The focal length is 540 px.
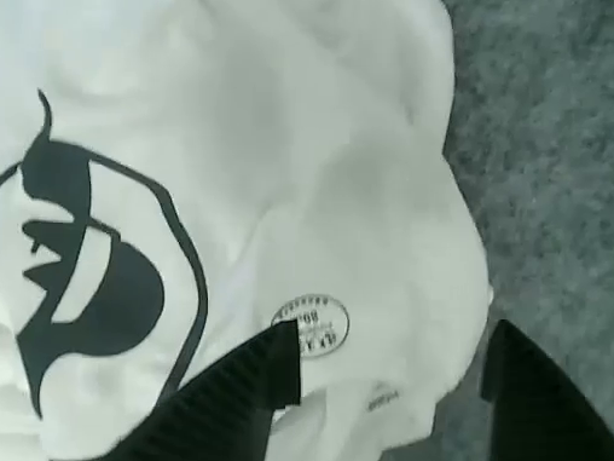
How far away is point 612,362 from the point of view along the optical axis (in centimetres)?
19.0

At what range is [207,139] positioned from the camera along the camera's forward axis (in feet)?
0.612

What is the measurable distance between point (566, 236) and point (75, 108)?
0.174 metres

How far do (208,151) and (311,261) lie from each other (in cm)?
5.1

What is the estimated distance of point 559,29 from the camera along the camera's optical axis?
0.600 ft

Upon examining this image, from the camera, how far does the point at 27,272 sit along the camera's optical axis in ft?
0.619

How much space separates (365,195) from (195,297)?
2.63 inches

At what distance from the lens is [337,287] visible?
181 mm

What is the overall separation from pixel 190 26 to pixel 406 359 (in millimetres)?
134

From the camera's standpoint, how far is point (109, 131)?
188mm

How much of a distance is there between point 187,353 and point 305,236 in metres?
0.057

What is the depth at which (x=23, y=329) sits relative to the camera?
18.9 cm

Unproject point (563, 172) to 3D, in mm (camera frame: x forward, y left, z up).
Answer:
(187, -89, 20)

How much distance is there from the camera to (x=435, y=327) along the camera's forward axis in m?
0.182

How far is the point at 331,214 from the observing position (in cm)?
18.2

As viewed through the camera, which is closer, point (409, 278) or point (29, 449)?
point (409, 278)

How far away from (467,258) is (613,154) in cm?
6.4

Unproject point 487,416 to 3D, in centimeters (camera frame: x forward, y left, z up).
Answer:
(19.5, -6.6, -6.8)

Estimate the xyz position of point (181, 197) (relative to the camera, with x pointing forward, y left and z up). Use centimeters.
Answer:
(18.6, 4.2, 1.1)
